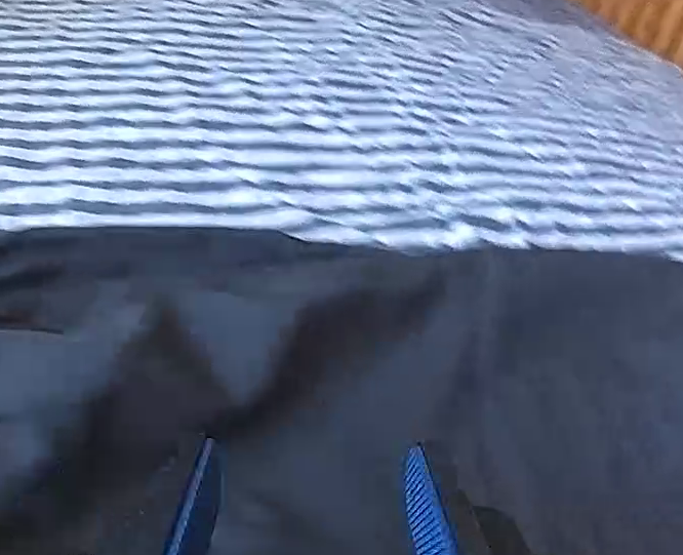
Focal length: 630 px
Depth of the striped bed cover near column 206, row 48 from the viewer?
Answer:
That's 56.5cm.
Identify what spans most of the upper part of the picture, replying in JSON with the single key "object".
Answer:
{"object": "striped fabric"}
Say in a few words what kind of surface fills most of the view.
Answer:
Fabric, possibly bedding
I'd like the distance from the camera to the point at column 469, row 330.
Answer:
About 33.9cm from the camera.
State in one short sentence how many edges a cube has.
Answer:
A cube has 12 edges.
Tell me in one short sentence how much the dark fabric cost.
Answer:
I can't tell from the photo what the dark fabric cost.
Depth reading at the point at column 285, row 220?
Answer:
I'd say 39.8cm.
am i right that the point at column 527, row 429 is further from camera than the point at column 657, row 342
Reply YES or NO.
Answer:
NO
